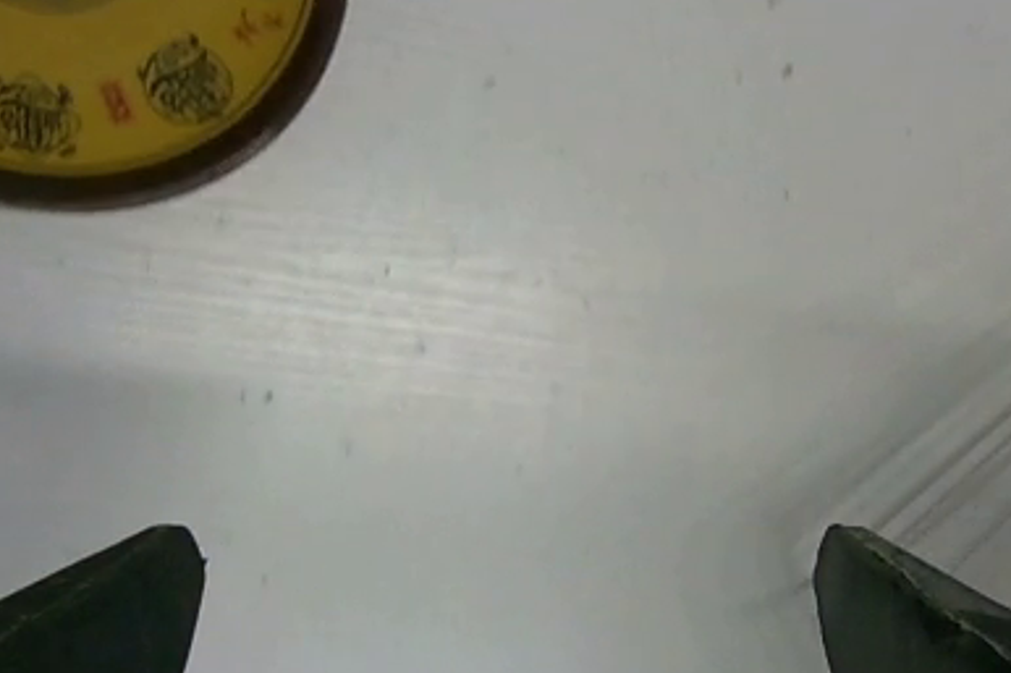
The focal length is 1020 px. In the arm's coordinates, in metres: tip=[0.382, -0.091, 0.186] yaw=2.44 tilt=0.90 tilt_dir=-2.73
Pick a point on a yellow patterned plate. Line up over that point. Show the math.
Yellow patterned plate: at (66, 1)
Where the gripper would land: (233, 440)
Offset right in the image ~ -0.043 m
Offset up in the image ~ 0.114 m
Image right, in the arm's axes = (cos(yaw), sin(yaw)) = (cos(2.44), sin(2.44)) = (-0.764, 0.645)
Image up, in the arm's axes = (-sin(yaw), cos(yaw)) = (-0.645, -0.764)
Move = offset right * image right + offset up * image up = -0.043 * (-0.764, 0.645) + 0.114 * (-0.645, -0.764) = (-0.041, -0.115) m
Goal = tip + move = (0.382, -0.091) + (-0.041, -0.115) = (0.341, -0.206) m
Length of the move = sqrt((-0.041)**2 + (-0.115)**2) = 0.122 m
Lined up before the move (within 0.02 m)? 0.122 >= 0.02, so no
